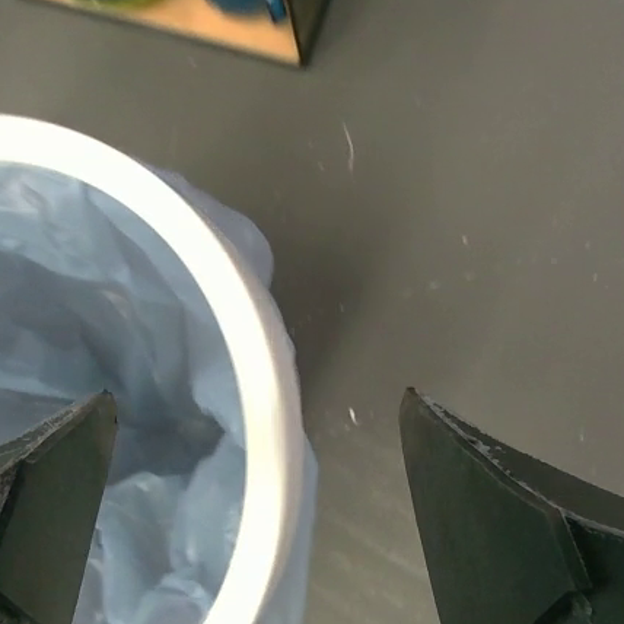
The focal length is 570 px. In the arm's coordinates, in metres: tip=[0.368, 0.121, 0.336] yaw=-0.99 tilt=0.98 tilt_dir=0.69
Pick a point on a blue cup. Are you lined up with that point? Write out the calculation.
Blue cup: at (234, 0)
Spot straight below the gripper: (279, 400)
Offset right in the image: about -0.065 m
Offset up in the image: about 0.304 m
Image right, in the arm's axes = (cos(yaw), sin(yaw)) = (cos(-0.99), sin(-0.99)) = (0.549, -0.836)
Image up, in the arm's axes = (-sin(yaw), cos(yaw)) = (0.836, 0.549)
Move = offset right * image right + offset up * image up = -0.065 * (0.549, -0.836) + 0.304 * (0.836, 0.549) = (0.218, 0.221) m
New position = tip + move = (0.368, 0.121) + (0.218, 0.221) = (0.586, 0.342) m
Distance to move = sqrt(0.218^2 + 0.221^2) = 0.310 m
Lined up (within 0.02 m)? 0.310 >= 0.02, so no
